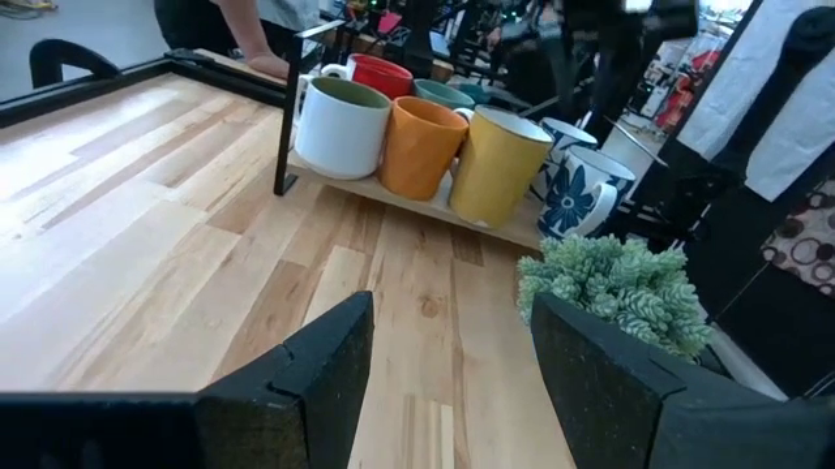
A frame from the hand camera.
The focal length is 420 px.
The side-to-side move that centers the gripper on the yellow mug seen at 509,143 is 0.084 meters right.
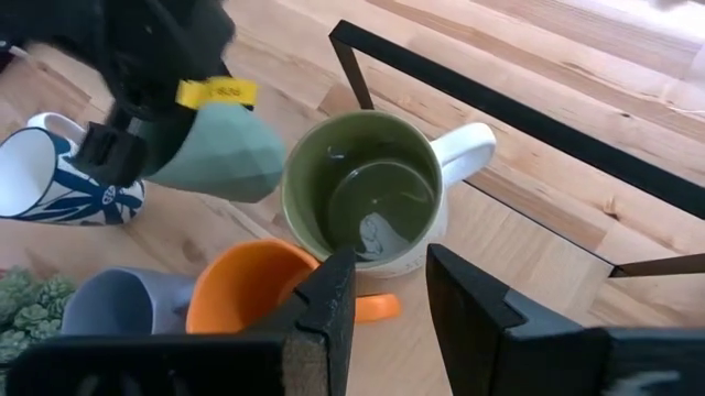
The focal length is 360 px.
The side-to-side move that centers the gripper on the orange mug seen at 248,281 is 0.085 meters left.
